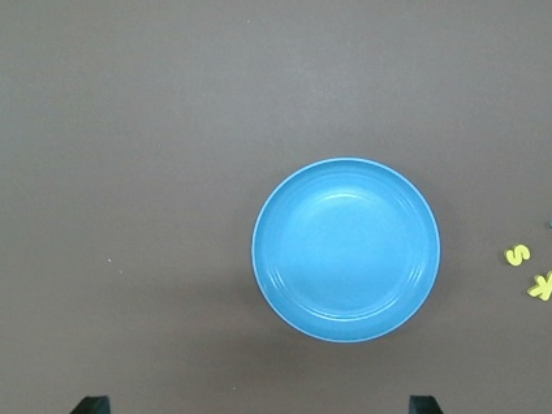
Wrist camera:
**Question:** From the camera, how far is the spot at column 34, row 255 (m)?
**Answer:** 0.57 metres.

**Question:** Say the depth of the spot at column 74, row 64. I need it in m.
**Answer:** 0.55 metres.

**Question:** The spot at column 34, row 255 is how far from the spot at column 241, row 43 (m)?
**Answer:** 0.33 metres.

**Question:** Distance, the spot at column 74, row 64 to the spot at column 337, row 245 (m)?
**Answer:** 0.35 metres.

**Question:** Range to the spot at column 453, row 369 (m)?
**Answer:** 0.56 metres.

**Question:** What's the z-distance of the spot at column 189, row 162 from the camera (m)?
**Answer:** 0.56 metres.

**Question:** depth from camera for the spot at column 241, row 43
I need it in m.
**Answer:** 0.54 metres.

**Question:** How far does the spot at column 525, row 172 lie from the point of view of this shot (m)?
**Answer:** 0.53 metres.

